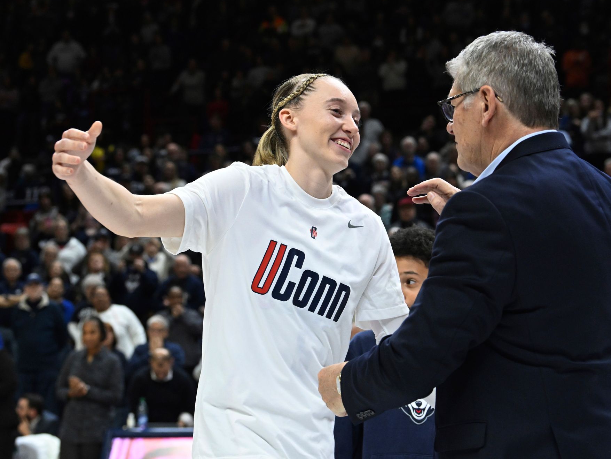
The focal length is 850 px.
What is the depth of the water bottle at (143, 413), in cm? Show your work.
Opposite edges: (142, 397), (142, 429)
Actual span: about 31.6 cm
Apparent span = 429 - 397 = 32 px
Depth = focal length * actual span / apparent span = 850 * 31.6 / 32 = 839.4 cm
